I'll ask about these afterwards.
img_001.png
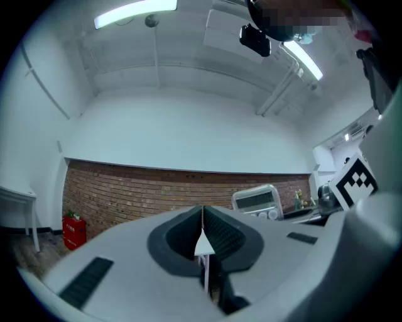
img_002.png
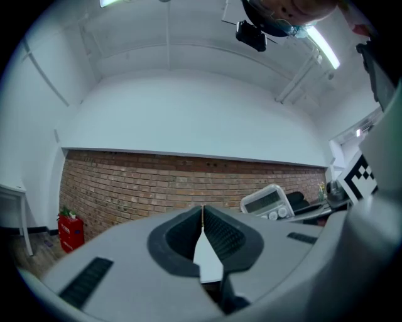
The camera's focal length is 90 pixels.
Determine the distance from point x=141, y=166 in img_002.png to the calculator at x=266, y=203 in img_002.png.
3.4 ft.

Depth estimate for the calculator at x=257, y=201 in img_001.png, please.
0.5 ft.

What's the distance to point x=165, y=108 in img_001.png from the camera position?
4.4 ft.

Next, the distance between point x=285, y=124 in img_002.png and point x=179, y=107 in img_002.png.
5.5 ft.

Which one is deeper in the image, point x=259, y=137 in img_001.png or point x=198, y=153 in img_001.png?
Point x=259, y=137 in img_001.png.

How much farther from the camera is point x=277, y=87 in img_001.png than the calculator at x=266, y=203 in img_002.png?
3.4 ft.

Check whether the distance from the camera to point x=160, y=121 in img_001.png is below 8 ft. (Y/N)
Y.

